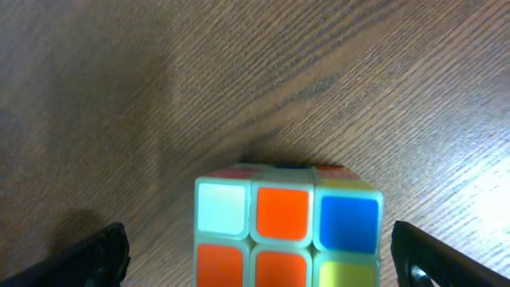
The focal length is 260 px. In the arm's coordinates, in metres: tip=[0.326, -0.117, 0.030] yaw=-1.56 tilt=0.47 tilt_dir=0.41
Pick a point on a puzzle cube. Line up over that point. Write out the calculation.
Puzzle cube: pixel (280, 264)
Spot straight below the gripper: (252, 237)
Gap right in the picture ≈ 0.012 m
Gap up in the picture ≈ -0.001 m
Picture right, in the arm's axes = (cos(yaw), sin(yaw)) = (cos(-1.56), sin(-1.56)) = (0.011, -1.000)
Picture up, in the arm's axes = (-sin(yaw), cos(yaw)) = (1.000, 0.011)
Move = gap right × picture right + gap up × picture up = 0.012 × (0.011, -1.000) + (-0.001) × (1.000, 0.011) = (-0.001, -0.012) m
New position = tip + move = (0.326, -0.117) + (-0.001, -0.012) = (0.325, -0.129) m
Distance to move = √((-0.001)² + (-0.012)²) = 0.012 m
Lined up to begin with (within 0.02 m)? 0.012 < 0.02, so yes
